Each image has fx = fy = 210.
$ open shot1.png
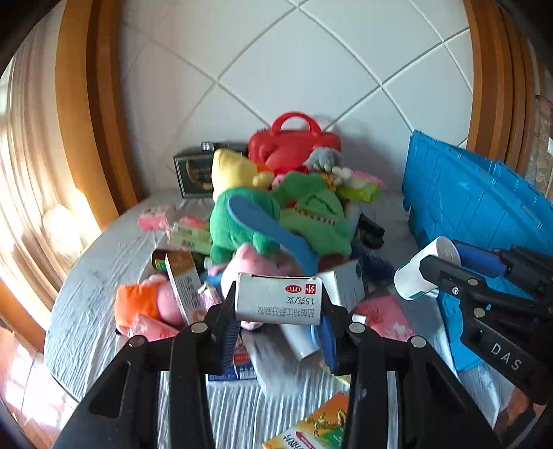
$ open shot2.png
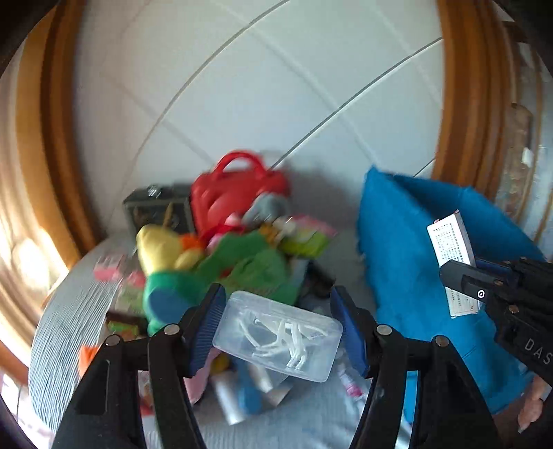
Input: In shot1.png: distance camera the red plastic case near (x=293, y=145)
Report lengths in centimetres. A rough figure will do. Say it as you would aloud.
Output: Fifty-seven centimetres
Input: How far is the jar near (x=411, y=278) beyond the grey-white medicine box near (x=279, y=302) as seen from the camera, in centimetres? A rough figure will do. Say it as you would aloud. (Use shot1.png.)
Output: Six centimetres
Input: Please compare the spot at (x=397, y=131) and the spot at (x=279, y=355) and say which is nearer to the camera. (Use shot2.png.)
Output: The spot at (x=279, y=355)
